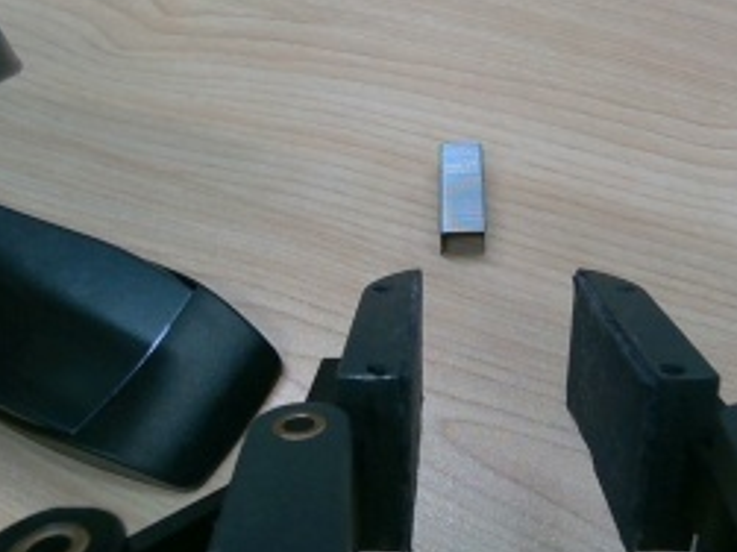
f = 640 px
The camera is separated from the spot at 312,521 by 6 centimeters.
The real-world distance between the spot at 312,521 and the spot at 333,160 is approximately 16 centimeters.
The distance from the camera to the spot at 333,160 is 21 centimeters.
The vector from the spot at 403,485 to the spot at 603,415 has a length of 3 centimeters.
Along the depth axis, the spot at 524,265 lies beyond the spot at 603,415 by 8 centimeters.
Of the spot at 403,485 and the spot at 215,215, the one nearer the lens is the spot at 403,485.
